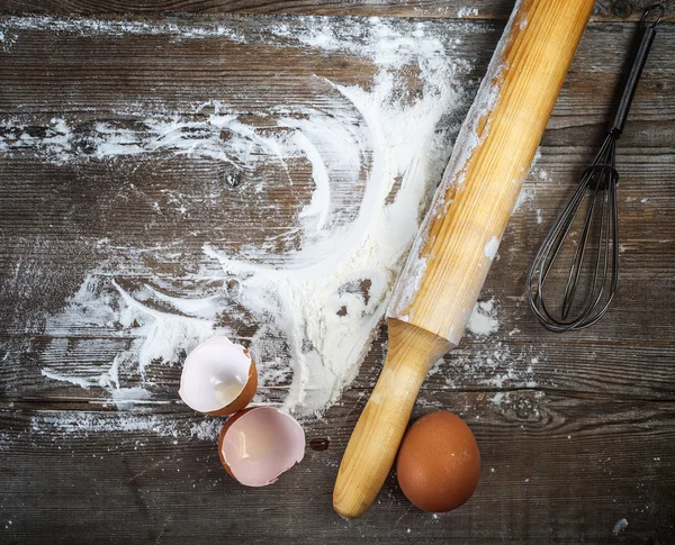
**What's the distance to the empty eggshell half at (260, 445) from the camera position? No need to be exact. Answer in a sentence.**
Along the camera's viewing axis, the empty eggshell half at (260, 445) is 37 cm out.

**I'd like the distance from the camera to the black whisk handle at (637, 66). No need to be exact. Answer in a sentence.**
The black whisk handle at (637, 66) lies at roughly 37 cm from the camera.

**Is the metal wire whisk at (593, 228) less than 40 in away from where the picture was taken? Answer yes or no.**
yes

